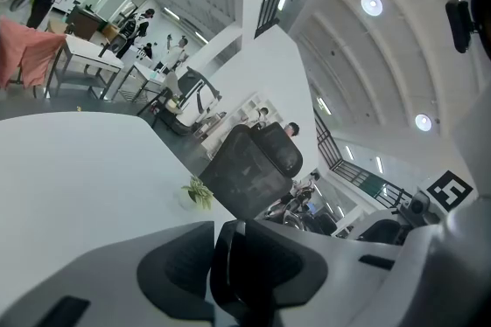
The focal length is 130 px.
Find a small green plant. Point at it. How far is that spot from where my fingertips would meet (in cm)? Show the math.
Where the fingertips would meet: at (237, 215), depth: about 11.0 cm
Small green plant: at (198, 191), depth: about 31.6 cm
Forward = object depth - fingertip depth = 31.6 - 11.0 = 20.6 cm
Right of the fingertips: about -8.2 cm
Down from the fingertips: about 4.0 cm
Distance = sqrt(forward^2 + right^2 + down^2) = sqrt(20.6^2 + (-8.2)^2 + 4.0^2) = 22.5 cm
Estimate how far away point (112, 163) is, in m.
0.238
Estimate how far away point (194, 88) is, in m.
2.004
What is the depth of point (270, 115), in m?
3.196
